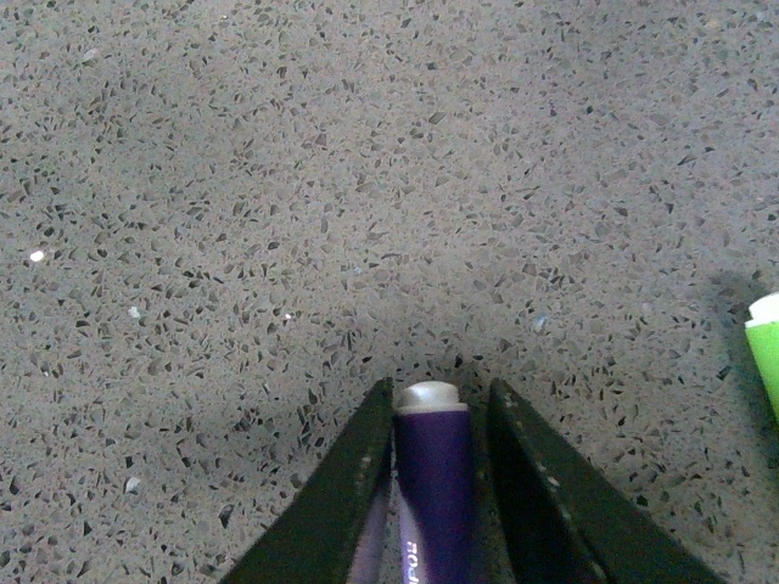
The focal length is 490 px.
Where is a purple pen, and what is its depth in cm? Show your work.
Position in the image: (433, 449)
Edge pixels: (399, 485), (472, 481)
Size in pixels = sqrt((472 - 399)^2 + (485 - 481)^2) = 73 px
Real size: about 1.3 cm
Depth = focal length * real size / size in pixels = 490 * 1.3 / 73 = 8.7 cm
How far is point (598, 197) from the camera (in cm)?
11.5
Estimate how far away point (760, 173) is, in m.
0.113
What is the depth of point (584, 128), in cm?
12.0
